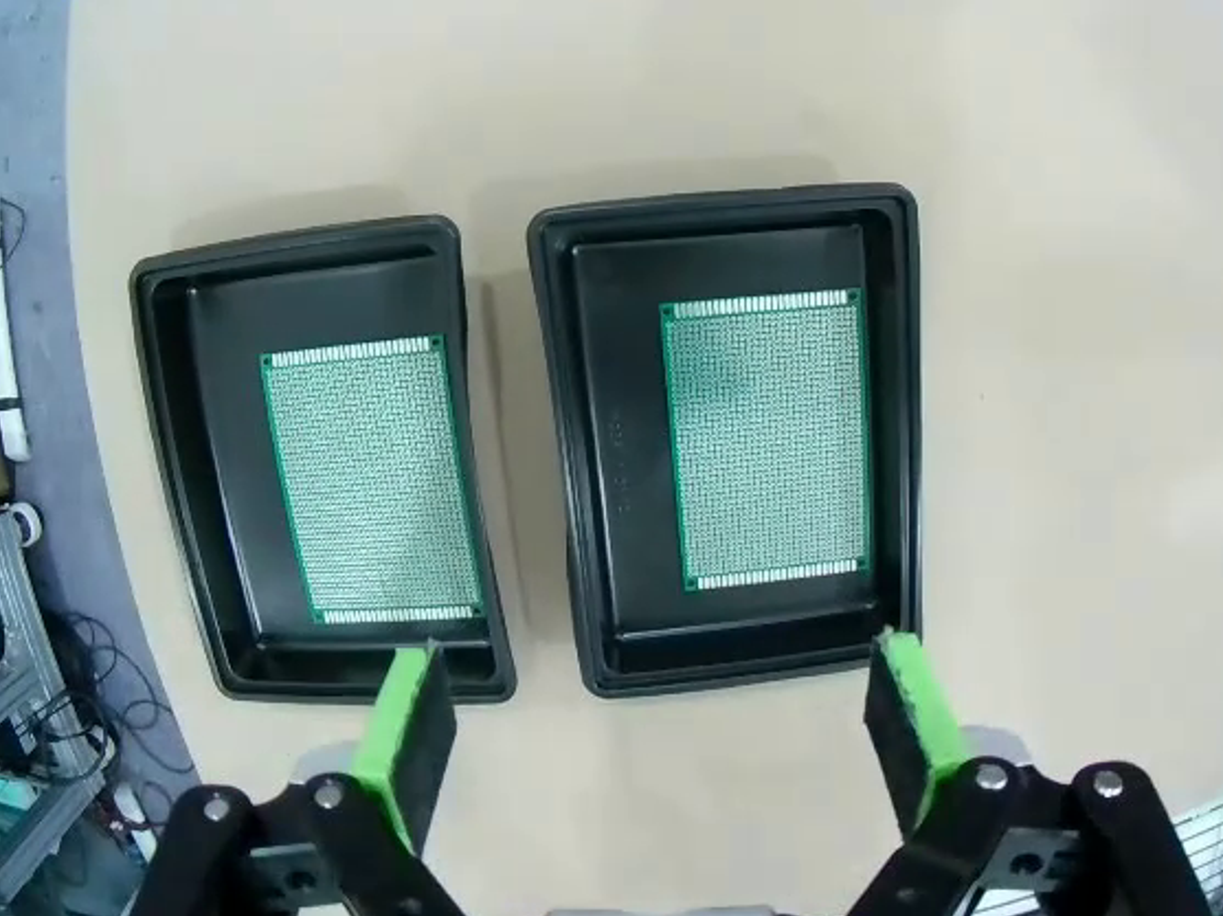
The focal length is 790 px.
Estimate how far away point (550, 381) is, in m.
0.280
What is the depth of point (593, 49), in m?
0.281
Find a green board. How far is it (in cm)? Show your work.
Pixel: (769, 396)
Opposite edges: (760, 298), (783, 578)
Apparent span = sqrt((783 - 760)^2 + (578 - 298)^2) = 281 px
True span ≈ 11.8 cm
Distance = focal length * true span / apparent span = 790 * 11.8 / 281 = 33.2 cm
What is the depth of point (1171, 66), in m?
0.292
